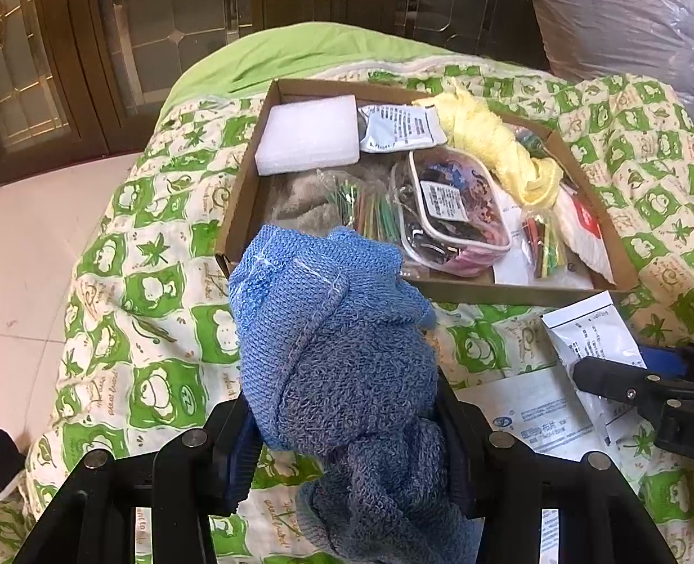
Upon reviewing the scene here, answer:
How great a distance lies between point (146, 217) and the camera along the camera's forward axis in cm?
21.6

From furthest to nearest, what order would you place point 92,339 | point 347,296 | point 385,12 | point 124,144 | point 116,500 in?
point 124,144 → point 385,12 → point 92,339 → point 347,296 → point 116,500

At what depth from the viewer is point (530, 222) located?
0.22 meters

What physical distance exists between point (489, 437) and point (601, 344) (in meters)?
0.14

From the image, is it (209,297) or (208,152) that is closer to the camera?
(209,297)

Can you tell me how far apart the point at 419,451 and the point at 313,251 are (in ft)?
0.20

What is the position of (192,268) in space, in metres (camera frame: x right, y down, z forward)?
(-0.094, -0.008, 0.197)

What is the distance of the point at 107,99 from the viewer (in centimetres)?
87.2

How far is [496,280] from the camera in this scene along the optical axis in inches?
8.26

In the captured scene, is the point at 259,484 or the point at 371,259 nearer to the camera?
the point at 371,259

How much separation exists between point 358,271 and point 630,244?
0.28m

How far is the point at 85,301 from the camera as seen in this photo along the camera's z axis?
0.593 feet

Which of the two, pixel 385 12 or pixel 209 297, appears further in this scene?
pixel 385 12

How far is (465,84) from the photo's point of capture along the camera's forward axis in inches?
13.30

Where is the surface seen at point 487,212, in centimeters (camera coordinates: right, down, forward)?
(9.3, -4.7, 21.4)

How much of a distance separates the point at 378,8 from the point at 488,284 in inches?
38.21

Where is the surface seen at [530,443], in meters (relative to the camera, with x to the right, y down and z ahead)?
(0.102, 0.089, 0.158)

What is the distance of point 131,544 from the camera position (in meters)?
0.05

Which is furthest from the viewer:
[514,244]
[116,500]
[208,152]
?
[208,152]

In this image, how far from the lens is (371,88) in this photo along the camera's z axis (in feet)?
0.92

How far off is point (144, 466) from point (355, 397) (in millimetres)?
57

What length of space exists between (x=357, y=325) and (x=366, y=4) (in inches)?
40.67

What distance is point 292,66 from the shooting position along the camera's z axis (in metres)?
0.35
